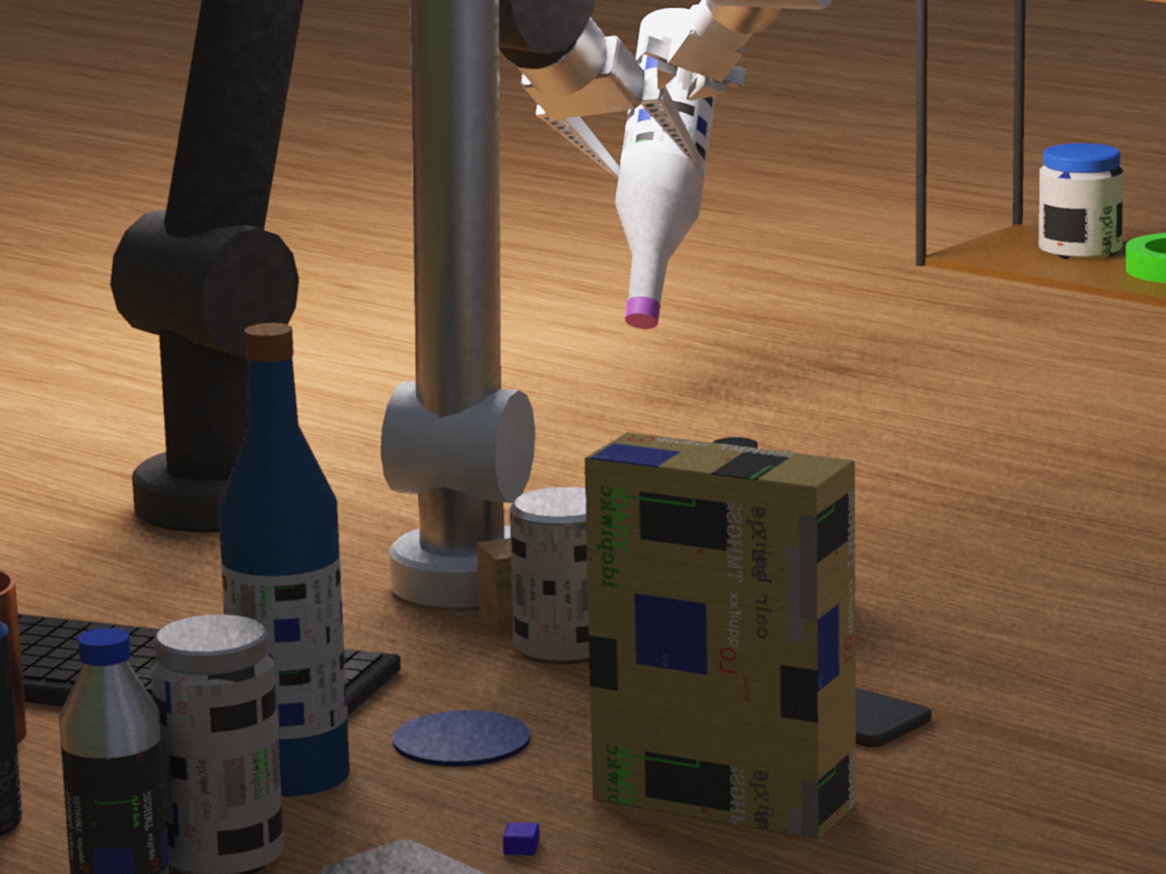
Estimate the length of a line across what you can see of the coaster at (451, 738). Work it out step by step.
Actual size ≈ 9.1 cm
Endpoints: (394, 743), (529, 733)
Apparent size = √((529 - 394)² + (743 - 733)²) = 135 px
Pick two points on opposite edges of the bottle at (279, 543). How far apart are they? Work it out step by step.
Actual size ≈ 30.6 cm
Endpoints: (267, 323), (293, 795)
Apparent size = √((293 - 267)² + (795 - 323)²) = 473 px
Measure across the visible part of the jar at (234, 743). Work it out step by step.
Actual size ≈ 7.0 cm
Endpoints: (161, 747), (277, 741)
Apparent size = √((277 - 161)² + (747 - 741)²) = 116 px
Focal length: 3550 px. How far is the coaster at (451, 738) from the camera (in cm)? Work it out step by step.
Distance = focal length · actual size / apparent size = 3550 · 9.1 / 135 = 239.3 cm
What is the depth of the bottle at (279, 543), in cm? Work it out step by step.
Distance = focal length · actual size / apparent size = 3550 · 30.6 / 473 = 229.7 cm
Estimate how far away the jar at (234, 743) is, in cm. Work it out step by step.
Distance = focal length · actual size / apparent size = 3550 · 7.0 / 116 = 214.2 cm
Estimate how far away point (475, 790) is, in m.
2.28
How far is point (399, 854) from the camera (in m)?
2.17
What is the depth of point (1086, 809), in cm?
223.0
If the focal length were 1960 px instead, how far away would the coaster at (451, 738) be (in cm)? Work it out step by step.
Distance = focal length · actual size / apparent size = 1960 · 9.1 / 135 = 132.1 cm
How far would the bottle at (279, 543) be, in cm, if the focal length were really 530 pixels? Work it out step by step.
Distance = focal length · actual size / apparent size = 530 · 30.6 / 473 = 34.3 cm
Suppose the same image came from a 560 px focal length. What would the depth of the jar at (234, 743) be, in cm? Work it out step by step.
Distance = focal length · actual size / apparent size = 560 · 7.0 / 116 = 33.8 cm
